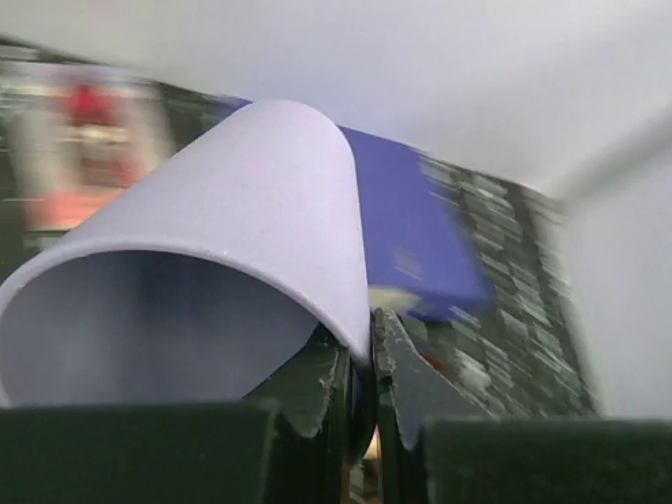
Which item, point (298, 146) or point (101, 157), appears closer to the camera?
point (298, 146)

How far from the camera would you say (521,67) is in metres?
0.711

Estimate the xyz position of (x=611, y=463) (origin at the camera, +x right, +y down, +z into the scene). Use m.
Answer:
(0.017, 0.013, 0.031)

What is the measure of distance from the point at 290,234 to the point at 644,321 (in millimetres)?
914

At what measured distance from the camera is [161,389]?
157 mm

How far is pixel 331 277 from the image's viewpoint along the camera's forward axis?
0.114 meters

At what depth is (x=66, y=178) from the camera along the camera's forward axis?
1.791 feet

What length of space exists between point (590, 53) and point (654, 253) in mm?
364

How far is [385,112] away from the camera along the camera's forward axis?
772mm

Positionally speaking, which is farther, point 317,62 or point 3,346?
point 317,62

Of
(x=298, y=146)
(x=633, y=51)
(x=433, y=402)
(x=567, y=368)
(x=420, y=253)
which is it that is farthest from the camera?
(x=567, y=368)

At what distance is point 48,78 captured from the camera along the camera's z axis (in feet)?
1.907

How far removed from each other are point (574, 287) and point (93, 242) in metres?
0.953

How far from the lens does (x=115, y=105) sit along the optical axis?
1.982ft

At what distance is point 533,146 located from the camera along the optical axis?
2.943 feet

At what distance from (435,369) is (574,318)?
2.889 ft

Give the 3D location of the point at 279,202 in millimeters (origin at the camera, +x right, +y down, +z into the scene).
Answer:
(-13, -11, 124)

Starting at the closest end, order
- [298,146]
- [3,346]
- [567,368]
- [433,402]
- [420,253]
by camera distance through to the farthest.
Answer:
[433,402], [3,346], [298,146], [420,253], [567,368]

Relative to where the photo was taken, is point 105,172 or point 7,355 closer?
point 7,355

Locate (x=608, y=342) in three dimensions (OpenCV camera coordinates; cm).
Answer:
(47.7, 15.8, 89.8)

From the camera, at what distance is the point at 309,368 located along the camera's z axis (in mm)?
96

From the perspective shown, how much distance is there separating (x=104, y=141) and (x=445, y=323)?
474 millimetres

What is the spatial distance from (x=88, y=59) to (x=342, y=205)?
1.890 ft
